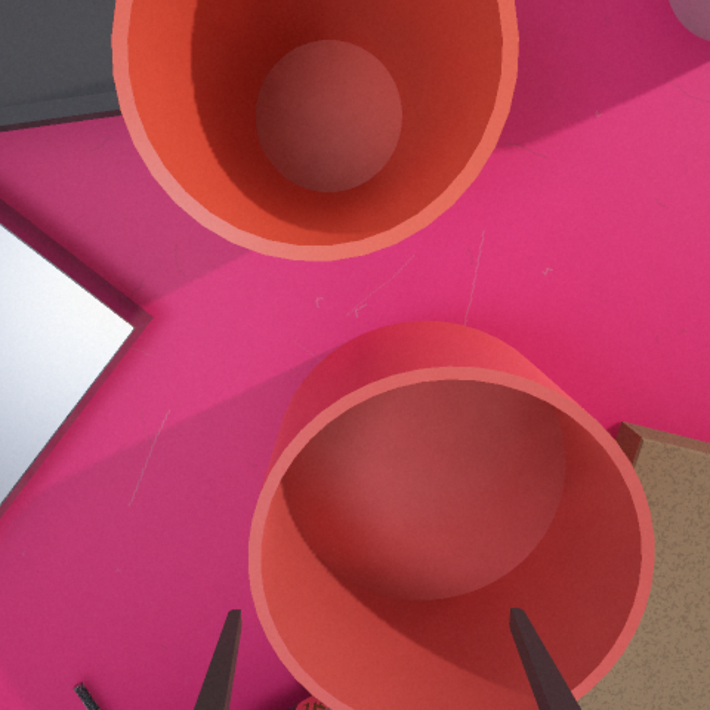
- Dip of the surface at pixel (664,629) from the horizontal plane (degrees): 0 deg
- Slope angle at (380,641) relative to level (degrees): 90 deg
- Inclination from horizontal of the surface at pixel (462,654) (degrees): 90 deg
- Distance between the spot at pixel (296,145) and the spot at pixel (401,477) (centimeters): 12 centimetres
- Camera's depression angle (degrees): 79 deg
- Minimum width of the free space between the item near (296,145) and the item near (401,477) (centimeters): 4 centimetres
